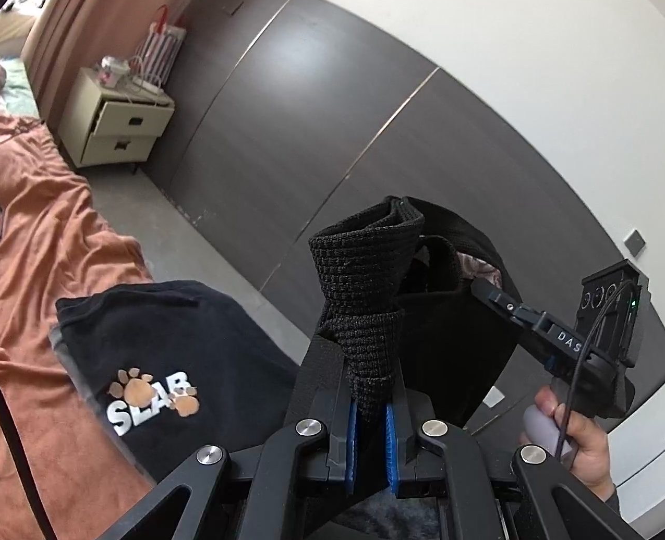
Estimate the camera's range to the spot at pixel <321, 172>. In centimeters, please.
116 cm
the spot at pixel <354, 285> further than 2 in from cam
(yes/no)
yes
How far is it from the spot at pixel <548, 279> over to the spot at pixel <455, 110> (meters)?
0.70 m
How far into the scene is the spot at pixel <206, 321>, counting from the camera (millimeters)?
424 mm
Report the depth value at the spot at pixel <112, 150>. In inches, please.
43 in
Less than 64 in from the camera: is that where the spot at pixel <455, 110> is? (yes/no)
yes
